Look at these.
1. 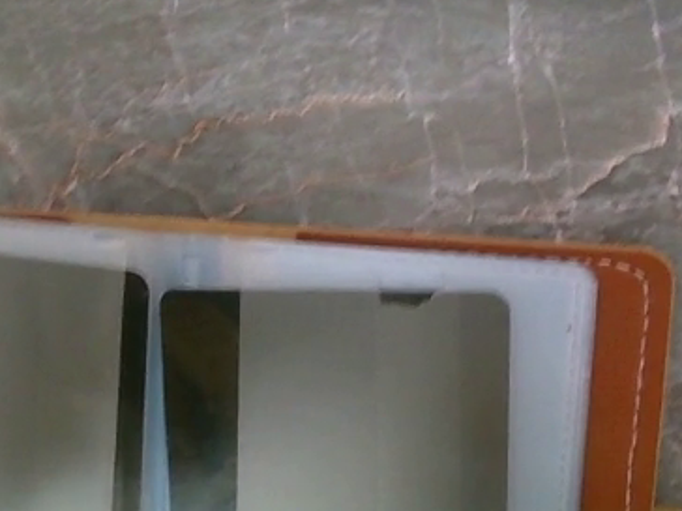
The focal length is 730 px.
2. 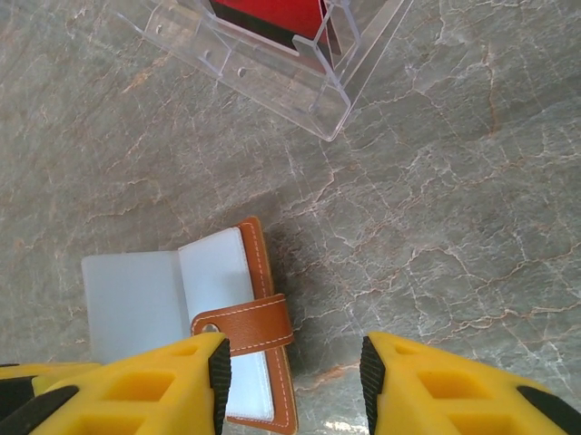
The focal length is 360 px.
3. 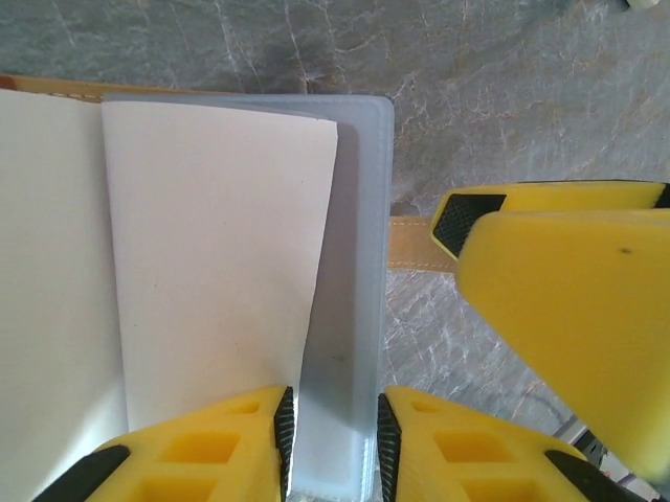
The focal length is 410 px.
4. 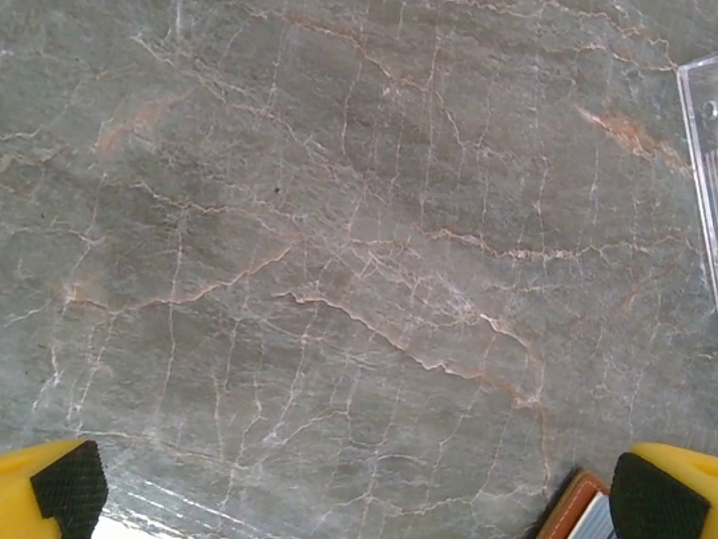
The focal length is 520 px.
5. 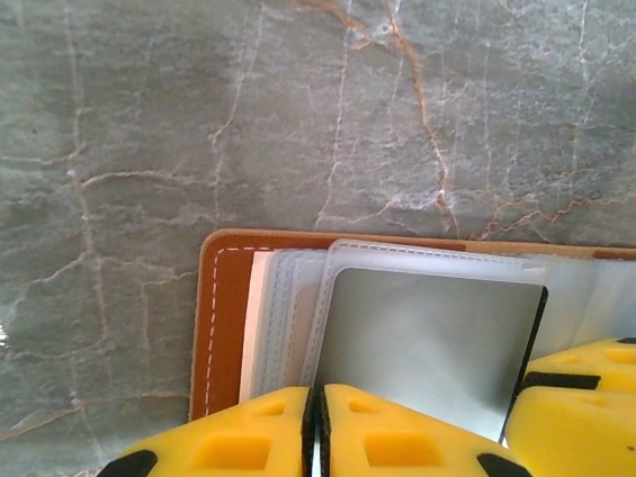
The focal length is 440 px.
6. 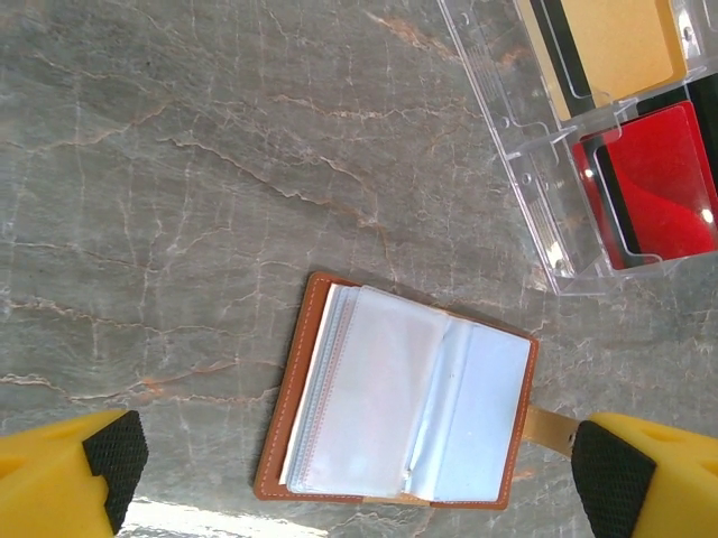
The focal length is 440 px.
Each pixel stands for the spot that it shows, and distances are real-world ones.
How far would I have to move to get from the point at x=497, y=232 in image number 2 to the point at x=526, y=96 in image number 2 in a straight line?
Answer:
5.9 cm
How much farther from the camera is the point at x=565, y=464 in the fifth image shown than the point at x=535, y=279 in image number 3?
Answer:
2.2 cm
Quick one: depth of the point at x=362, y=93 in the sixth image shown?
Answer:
21.8 cm
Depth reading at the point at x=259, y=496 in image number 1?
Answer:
11.9 cm
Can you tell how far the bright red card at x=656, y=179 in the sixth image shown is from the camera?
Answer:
24.4 cm
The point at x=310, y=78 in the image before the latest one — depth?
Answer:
8.1 cm
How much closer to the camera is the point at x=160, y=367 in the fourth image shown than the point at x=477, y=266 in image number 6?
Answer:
11.3 cm
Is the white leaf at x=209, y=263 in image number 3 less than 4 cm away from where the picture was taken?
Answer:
nope
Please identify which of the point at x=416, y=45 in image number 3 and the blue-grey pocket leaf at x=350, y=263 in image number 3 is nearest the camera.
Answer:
the blue-grey pocket leaf at x=350, y=263 in image number 3
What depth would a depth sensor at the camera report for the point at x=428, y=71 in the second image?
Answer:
16.9 cm
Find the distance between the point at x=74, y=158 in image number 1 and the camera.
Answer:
14.0 cm
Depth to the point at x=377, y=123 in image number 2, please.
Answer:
18.1 cm
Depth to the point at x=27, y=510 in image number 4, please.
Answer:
7.3 cm
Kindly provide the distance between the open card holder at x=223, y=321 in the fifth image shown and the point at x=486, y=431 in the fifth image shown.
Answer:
7.7 cm
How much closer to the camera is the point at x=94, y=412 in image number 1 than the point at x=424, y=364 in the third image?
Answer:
7.9 cm
